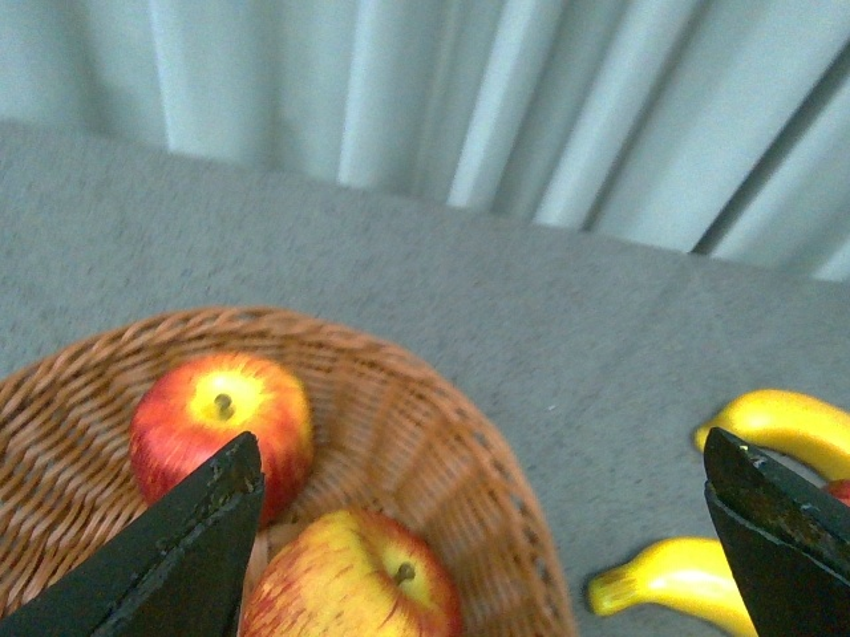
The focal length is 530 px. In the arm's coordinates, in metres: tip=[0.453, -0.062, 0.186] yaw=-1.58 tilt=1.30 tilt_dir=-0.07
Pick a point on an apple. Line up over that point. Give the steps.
Apple: at (359, 576)
Where the gripper would land: (391, 579)
Gap right in the image ≈ -0.010 m
Gap up in the image ≈ 0.000 m
Image right, in the arm's axes = (cos(yaw), sin(yaw)) = (cos(-1.58), sin(-1.58)) = (-0.009, -1.000)
Image up, in the arm's axes = (-sin(yaw), cos(yaw)) = (1.000, -0.009)
Move = gap right * image right + gap up * image up = -0.010 * (-0.009, -1.000) + 0.000 * (1.000, -0.009) = (0.000, 0.010) m
New position = tip + move = (0.453, -0.062) + (0.000, 0.010) = (0.453, -0.052) m
Length of the move = sqrt(0.000^2 + 0.010^2) = 0.010 m
Lined up to begin with (within 0.02 m)? 0.010 < 0.02, so yes
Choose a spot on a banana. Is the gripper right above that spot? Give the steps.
Banana: at (792, 424)
Where the gripper would land: (391, 579)
Gap right in the image ≈ 0.266 m
Gap up in the image ≈ 0.133 m
Image right, in the arm's axes = (cos(yaw), sin(yaw)) = (cos(-1.58), sin(-1.58)) = (-0.009, -1.000)
Image up, in the arm's axes = (-sin(yaw), cos(yaw)) = (1.000, -0.009)
Move = gap right * image right + gap up * image up = 0.266 * (-0.009, -1.000) + 0.133 * (1.000, -0.009) = (0.131, -0.267) m
New position = tip + move = (0.453, -0.062) + (0.131, -0.267) = (0.584, -0.329) m
Length of the move = sqrt(0.131^2 + (-0.267)^2) = 0.297 m
Lined up (within 0.02 m)? 0.297 >= 0.02, so no
